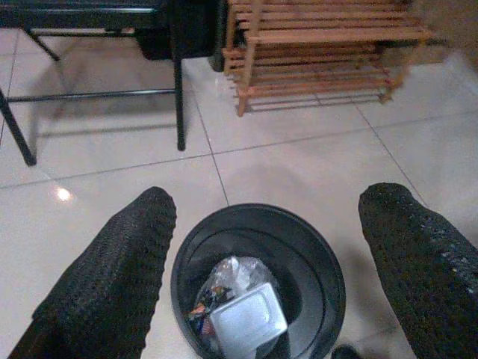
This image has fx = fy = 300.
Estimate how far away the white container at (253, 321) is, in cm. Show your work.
True size ~ 13.8 cm
Endpoints: (218, 340), (280, 307)
Size in the image = sqrt((280 - 218)**2 + (340 - 307)**2) = 70 px
Distance from the camera = focal length * true size / size in the image = 300 * 13.8 / 70 = 59.1 cm
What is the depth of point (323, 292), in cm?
48.6
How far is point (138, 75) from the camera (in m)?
0.969
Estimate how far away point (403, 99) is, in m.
1.083
